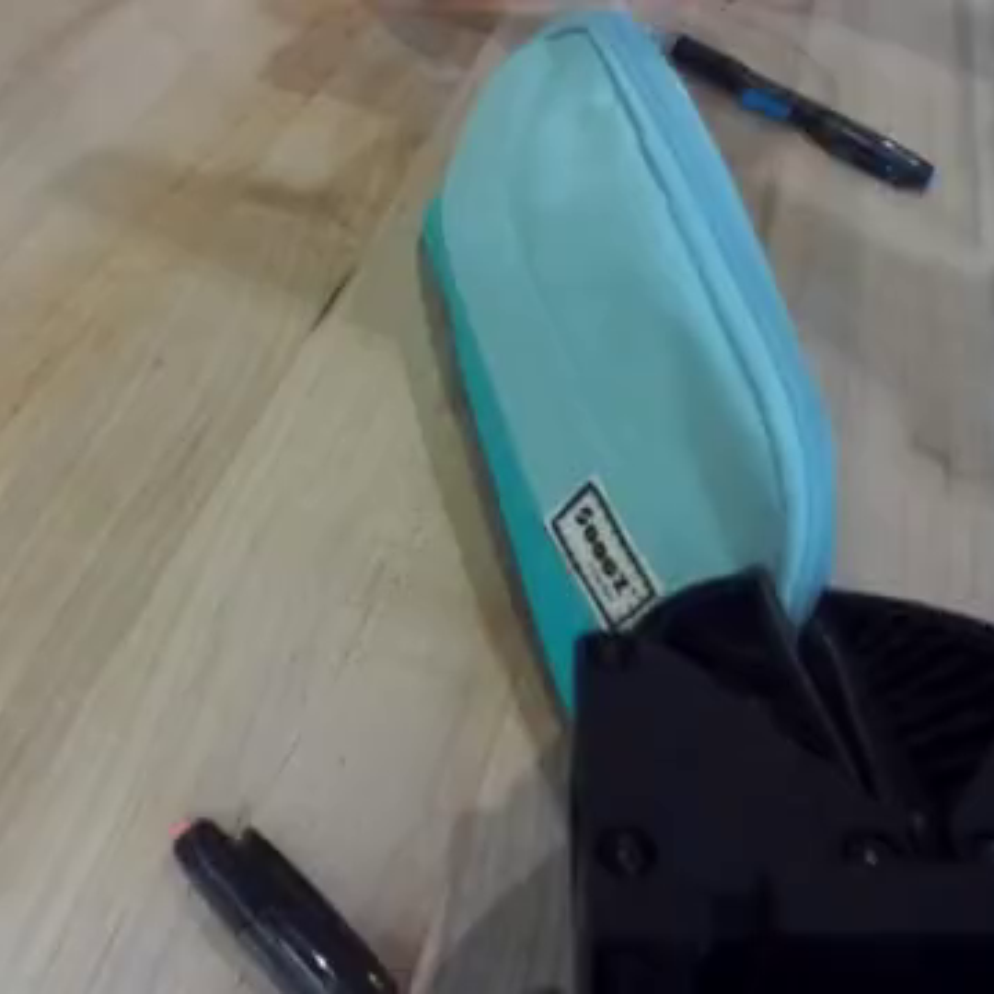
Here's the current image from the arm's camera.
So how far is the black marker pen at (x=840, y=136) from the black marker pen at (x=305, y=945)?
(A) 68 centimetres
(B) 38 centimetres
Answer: (B) 38 centimetres
